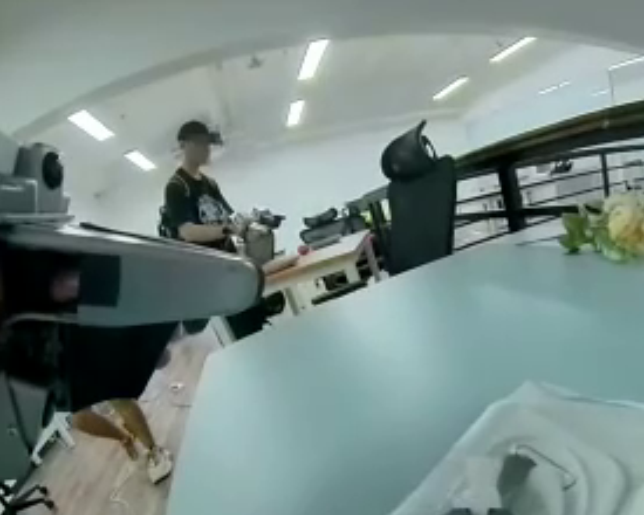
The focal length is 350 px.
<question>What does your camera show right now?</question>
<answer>A tilted view of a bright office-like room, with a pale table in front, a person in a black cap standing behind it, and a dark high-backed chair.</answer>
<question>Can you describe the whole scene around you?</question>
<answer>I'm looking across a pale blue-green tabletop with a crumpled whitish, translucent item near the bottom and some yellowish flowers at the right edge. Beyond it are a black office chair, a desk with various items on it, and a person in a dark T-shirt and cap. A grey mechanical part juts in from the left, and the white ceiling has several bright light panels.</answer>
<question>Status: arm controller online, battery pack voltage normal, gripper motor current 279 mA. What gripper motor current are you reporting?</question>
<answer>279 mA</answer>
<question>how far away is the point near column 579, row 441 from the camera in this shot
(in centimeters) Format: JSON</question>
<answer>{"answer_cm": 9.8}</answer>
